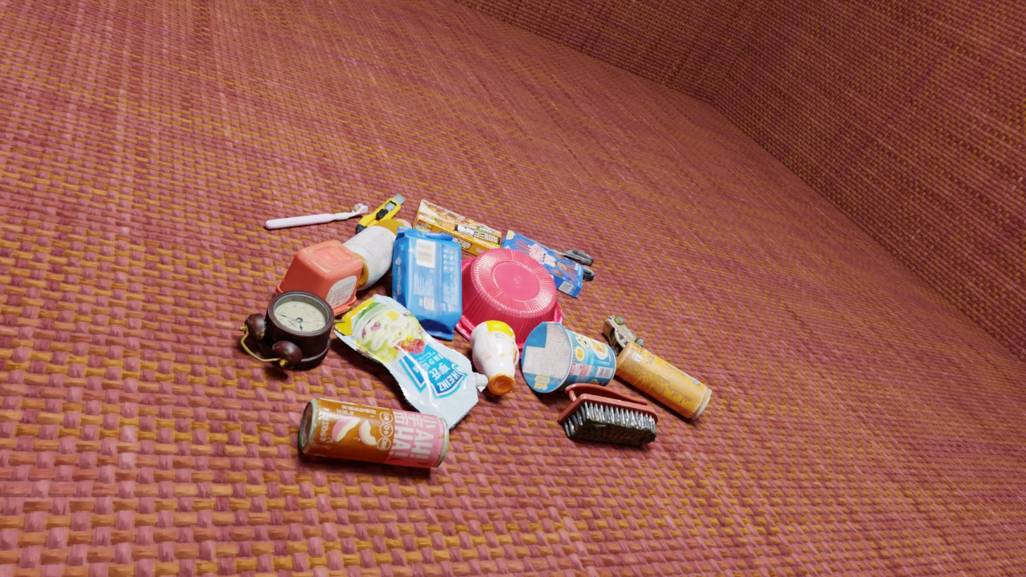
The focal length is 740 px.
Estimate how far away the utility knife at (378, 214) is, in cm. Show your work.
Edge pixels: (355, 231), (405, 198)
True size parallel to the image plane ≈ 9.8 cm
Size in pixels = √((405 - 355)² + (231 - 198)²) = 60 px
Distance = focal length · true size / size in pixels = 740 · 9.8 / 60 = 120.9 cm
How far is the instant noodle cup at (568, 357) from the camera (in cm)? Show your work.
Edge pixels: (520, 357), (616, 357)
True size parallel to the image plane ≈ 13.4 cm
Size in pixels = 616 - 520 = 96 px
Distance = focal length · true size / size in pixels = 740 · 13.4 / 96 = 103.3 cm
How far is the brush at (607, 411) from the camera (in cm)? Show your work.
Edge pixels: (557, 419), (657, 431)
True size parallel to the image plane ≈ 13.5 cm
Size in pixels = √((657 - 557)² + (431 - 419)²) = 101 px
Distance = focal length · true size / size in pixels = 740 · 13.5 / 101 = 98.9 cm
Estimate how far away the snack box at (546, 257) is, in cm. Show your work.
Edge pixels: (503, 239), (582, 285)
True size parallel to the image plane ≈ 16.2 cm
Size in pixels = √((582 - 503)² + (285 - 239)²) = 91 px
Distance = focal length · true size / size in pixels = 740 · 16.2 / 91 = 131.7 cm
